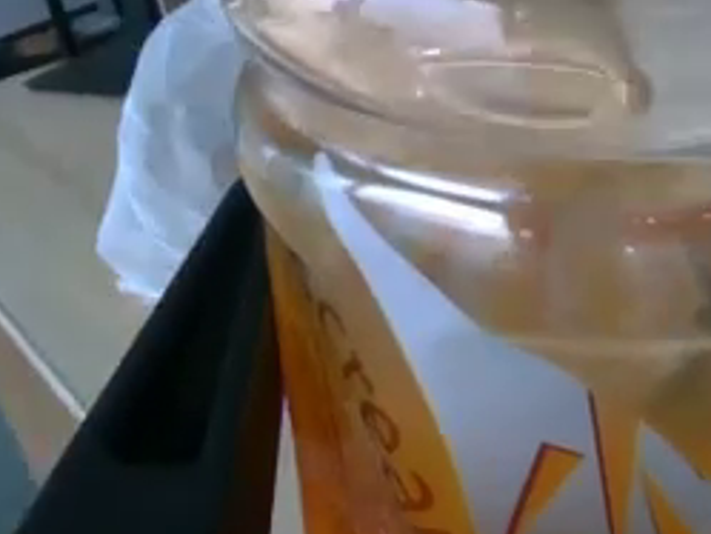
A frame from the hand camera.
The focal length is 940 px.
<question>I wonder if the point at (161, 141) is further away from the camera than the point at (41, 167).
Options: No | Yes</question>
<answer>No</answer>
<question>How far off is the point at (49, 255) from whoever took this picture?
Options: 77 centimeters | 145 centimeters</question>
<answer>77 centimeters</answer>
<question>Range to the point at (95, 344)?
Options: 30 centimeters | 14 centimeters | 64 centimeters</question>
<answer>64 centimeters</answer>
